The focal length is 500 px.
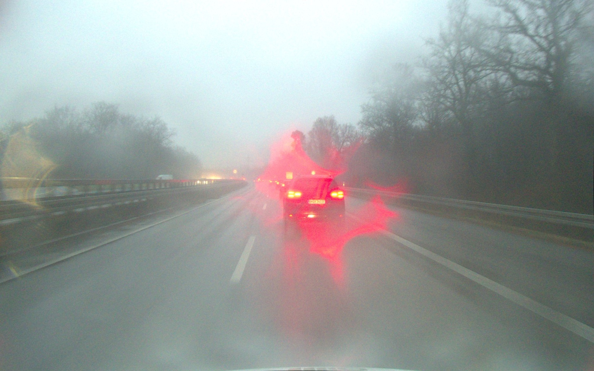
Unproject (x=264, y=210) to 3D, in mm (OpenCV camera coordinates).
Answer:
(-1021, 726, 13538)

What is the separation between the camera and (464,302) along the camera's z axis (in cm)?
615

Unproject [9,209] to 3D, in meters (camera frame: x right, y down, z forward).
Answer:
(-6.38, 0.55, 10.89)

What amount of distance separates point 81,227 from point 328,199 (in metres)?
6.81

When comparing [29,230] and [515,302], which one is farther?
[29,230]

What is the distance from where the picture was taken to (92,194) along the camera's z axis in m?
16.7

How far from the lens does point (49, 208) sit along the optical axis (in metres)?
13.0

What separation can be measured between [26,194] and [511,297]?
11385 millimetres

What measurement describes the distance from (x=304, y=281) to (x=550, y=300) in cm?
340

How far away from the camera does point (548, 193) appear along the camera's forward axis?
823 inches

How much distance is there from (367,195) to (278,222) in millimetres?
2538

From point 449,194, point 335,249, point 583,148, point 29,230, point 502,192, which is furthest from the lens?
point 449,194

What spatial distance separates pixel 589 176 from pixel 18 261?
18724mm

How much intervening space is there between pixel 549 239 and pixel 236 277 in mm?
9227

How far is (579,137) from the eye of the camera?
19486 millimetres

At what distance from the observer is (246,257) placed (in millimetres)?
9951

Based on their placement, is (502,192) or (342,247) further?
(502,192)

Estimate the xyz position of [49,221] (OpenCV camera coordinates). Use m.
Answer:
(-7.13, 1.06, 14.07)

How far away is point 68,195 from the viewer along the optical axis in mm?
15062

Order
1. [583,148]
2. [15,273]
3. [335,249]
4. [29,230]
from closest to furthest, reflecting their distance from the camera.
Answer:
[15,273] → [29,230] → [335,249] → [583,148]

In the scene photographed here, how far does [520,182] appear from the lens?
79.2 feet

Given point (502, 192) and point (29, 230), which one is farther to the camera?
point (502, 192)

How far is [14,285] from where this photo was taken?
733 centimetres
